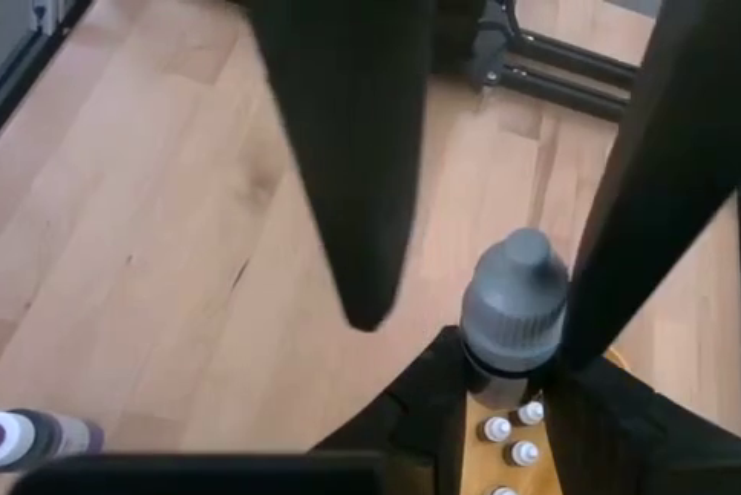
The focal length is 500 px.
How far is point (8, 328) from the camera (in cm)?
36.8
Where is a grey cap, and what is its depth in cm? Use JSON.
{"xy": [513, 307], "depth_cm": 8.1}
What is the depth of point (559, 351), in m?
0.09
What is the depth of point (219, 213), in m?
0.43
